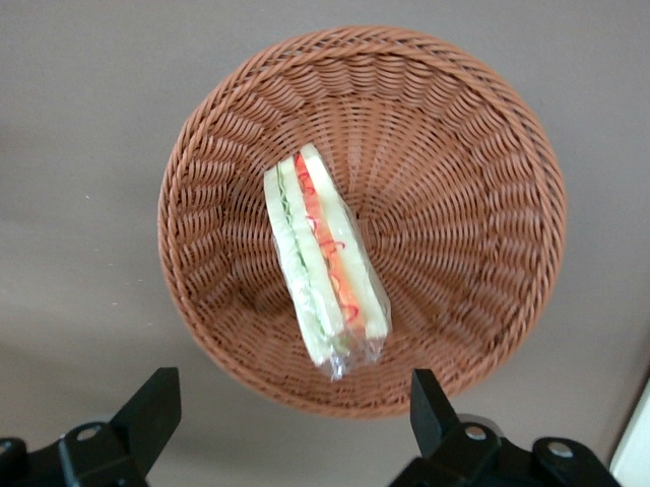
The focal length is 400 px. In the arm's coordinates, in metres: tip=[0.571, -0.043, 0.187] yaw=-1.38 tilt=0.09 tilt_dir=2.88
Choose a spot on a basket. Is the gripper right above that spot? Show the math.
Basket: pixel (467, 183)
Spot straight below the gripper: (311, 308)
Offset right in the picture ≈ 0.116 m
Offset up in the picture ≈ 0.065 m
Picture right, in the arm's axes = (cos(yaw), sin(yaw)) = (cos(-1.38), sin(-1.38)) = (0.190, -0.982)
Picture up, in the arm's axes = (-sin(yaw), cos(yaw)) = (0.982, 0.190)
Move = offset right × picture right + offset up × picture up = 0.116 × (0.190, -0.982) + 0.065 × (0.982, 0.190) = (0.086, -0.102) m
New position = tip + move = (0.571, -0.043) + (0.086, -0.102) = (0.657, -0.145) m
Length of the move = √(0.086² + (-0.102)²) = 0.133 m
Lined up (within 0.02 m)? 0.133 ≥ 0.02, so no
